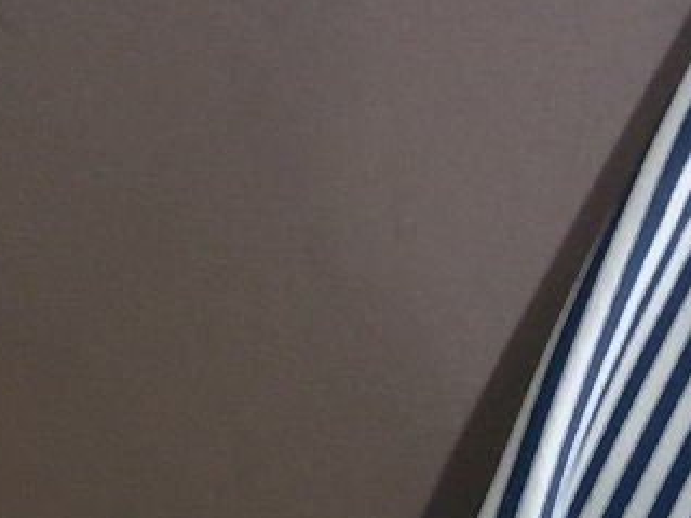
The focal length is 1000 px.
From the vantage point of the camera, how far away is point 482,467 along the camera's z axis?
155 mm

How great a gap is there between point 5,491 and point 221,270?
0.05 metres

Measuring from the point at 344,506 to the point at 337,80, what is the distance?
0.221ft

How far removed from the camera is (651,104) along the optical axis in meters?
0.16

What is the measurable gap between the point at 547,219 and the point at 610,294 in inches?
0.62

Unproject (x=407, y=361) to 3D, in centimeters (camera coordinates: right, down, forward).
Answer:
(1.0, 1.6, 15.7)

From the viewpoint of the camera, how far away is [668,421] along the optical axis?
15.7 cm

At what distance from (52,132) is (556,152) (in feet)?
0.26

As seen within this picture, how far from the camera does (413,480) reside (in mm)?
155

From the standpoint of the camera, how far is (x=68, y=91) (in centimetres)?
16.2

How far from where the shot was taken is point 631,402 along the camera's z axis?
15.7 centimetres

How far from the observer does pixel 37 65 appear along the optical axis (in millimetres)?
162

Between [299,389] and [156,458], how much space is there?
0.079 feet

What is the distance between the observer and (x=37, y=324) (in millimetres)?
158

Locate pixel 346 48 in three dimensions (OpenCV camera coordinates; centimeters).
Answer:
(0.0, -3.4, 16.3)

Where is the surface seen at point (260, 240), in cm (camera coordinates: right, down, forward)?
(-1.3, -0.3, 15.9)

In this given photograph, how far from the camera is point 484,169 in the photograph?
0.16 meters

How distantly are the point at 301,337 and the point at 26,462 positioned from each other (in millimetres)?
46
